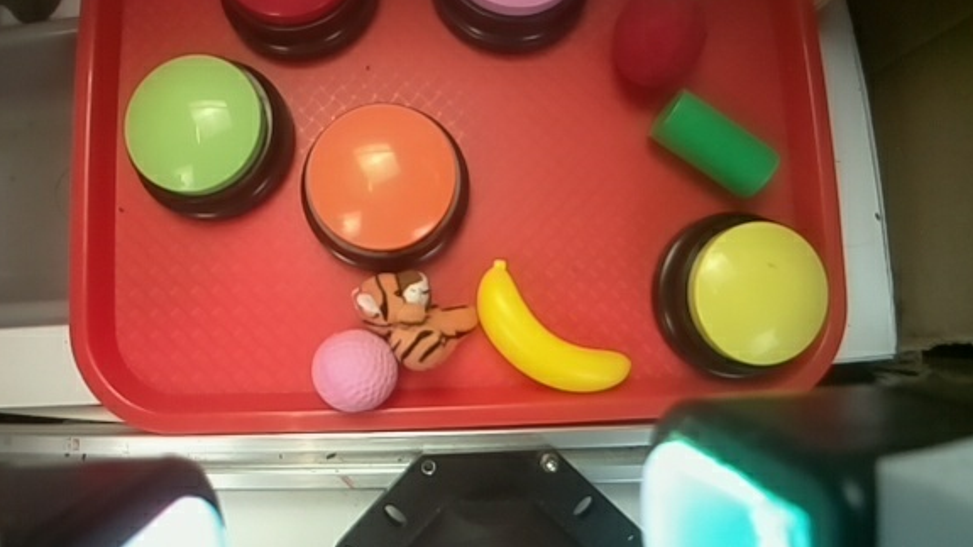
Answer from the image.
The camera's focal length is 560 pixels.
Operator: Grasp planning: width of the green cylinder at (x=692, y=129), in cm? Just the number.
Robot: 2.9
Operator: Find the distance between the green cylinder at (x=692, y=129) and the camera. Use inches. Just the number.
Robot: 11.0
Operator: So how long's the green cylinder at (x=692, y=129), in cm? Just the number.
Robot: 6.4
